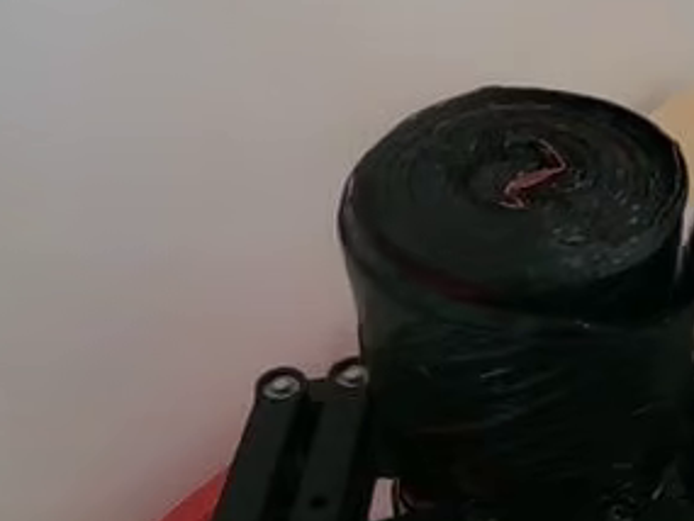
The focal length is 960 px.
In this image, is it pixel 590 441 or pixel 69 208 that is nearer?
pixel 590 441

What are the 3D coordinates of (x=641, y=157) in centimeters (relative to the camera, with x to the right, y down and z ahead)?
(4.0, -1.4, 12.6)

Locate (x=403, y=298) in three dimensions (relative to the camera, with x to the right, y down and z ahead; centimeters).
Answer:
(0.7, 0.5, 12.1)

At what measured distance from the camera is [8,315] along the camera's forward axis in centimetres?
39.8

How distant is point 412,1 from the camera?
0.476m

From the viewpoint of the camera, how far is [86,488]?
44.6 cm

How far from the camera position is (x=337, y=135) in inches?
18.50

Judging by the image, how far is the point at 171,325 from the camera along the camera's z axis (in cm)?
44.6

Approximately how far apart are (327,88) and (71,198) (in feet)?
0.417

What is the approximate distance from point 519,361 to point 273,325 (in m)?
0.371

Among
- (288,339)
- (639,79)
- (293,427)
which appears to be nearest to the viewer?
(293,427)

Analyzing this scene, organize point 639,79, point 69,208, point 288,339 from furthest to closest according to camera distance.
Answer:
point 639,79 → point 288,339 → point 69,208

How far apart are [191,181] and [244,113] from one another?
38mm

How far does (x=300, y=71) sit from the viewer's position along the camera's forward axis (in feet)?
1.465

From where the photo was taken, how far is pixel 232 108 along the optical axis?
0.429 m

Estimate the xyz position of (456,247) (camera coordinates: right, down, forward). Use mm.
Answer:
(14, -2, 119)

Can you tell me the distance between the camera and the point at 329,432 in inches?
5.66

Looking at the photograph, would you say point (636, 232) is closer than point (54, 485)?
Yes

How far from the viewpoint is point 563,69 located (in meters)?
0.571

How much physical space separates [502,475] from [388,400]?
0.75 inches

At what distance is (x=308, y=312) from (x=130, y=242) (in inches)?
4.18

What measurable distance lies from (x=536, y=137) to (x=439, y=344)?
0.034m

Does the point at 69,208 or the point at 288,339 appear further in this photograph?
the point at 288,339
